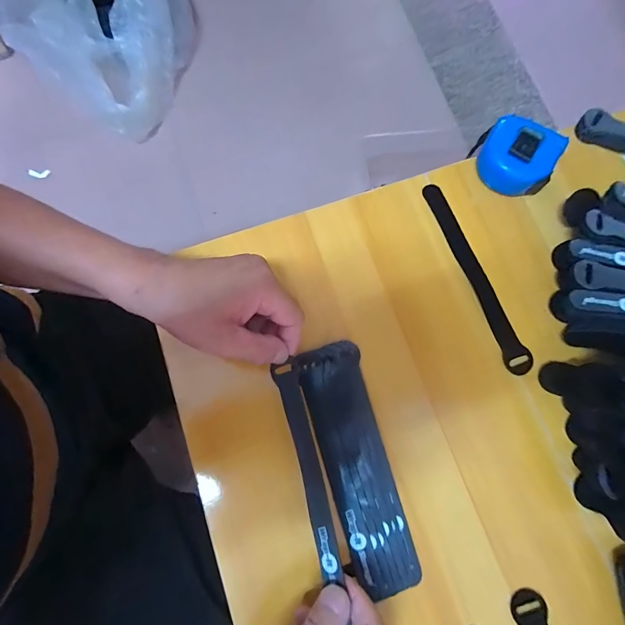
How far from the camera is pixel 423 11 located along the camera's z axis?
3.439 feet

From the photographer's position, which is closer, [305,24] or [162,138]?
[162,138]

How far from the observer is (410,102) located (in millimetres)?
1056

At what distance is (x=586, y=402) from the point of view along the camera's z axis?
293 mm

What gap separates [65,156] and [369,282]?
3.355 ft

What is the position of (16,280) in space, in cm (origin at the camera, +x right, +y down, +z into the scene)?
(-24.2, -2.6, 30.7)

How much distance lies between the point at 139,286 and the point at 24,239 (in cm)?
9.5

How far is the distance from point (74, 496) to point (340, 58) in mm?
1224

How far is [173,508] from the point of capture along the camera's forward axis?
1.389ft

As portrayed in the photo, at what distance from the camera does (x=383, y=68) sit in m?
1.075

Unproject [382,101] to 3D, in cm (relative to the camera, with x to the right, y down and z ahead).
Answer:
(20.1, -60.5, 107.4)

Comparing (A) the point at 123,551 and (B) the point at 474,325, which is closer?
(B) the point at 474,325

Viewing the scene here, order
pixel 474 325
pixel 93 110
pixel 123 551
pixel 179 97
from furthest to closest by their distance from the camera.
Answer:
pixel 179 97 → pixel 93 110 → pixel 123 551 → pixel 474 325

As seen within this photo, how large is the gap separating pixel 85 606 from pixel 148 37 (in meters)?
1.091

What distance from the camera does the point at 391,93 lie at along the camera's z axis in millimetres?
1067

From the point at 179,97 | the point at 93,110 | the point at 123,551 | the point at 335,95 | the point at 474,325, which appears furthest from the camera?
the point at 335,95

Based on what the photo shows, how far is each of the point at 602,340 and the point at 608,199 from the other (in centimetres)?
12.4

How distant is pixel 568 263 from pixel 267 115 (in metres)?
1.016

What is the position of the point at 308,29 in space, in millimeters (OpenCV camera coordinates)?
(-13, -843, 1118)

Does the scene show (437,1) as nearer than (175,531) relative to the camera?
No

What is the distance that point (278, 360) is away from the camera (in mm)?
303

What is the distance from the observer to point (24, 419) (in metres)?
0.331

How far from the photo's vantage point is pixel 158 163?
104.5 centimetres
